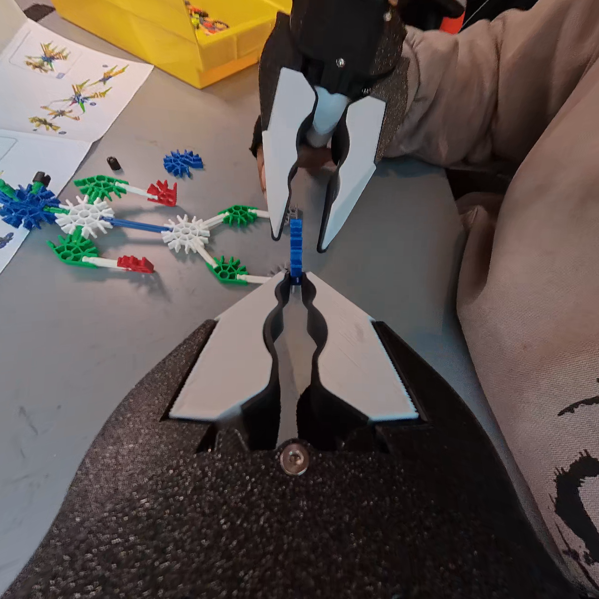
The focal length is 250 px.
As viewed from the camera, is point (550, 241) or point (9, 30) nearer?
point (550, 241)

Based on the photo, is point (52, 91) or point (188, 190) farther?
point (52, 91)

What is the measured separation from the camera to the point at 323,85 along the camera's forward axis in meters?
0.170

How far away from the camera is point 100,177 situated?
22.1 cm

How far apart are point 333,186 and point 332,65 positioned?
73mm

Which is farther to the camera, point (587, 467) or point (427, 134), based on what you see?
point (427, 134)

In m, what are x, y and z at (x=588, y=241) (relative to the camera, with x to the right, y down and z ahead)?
(0.177, -0.036, 0.154)

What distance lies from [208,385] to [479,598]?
0.215ft

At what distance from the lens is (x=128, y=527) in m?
0.043

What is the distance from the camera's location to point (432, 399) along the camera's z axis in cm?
6.8

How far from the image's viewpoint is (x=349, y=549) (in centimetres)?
4.1

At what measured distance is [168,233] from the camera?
0.214m

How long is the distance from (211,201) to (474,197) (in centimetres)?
32.1

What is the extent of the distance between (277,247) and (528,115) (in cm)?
30.4

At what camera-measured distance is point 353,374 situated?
75 millimetres

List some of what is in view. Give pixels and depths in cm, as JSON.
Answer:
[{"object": "loose blue connector", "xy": [183, 163], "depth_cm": 26.4}, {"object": "beige sleeve", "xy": [486, 97], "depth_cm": 27.1}]

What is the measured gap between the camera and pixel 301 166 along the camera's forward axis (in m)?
0.238

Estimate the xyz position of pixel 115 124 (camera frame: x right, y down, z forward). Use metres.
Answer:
(-0.205, -0.195, 0.280)
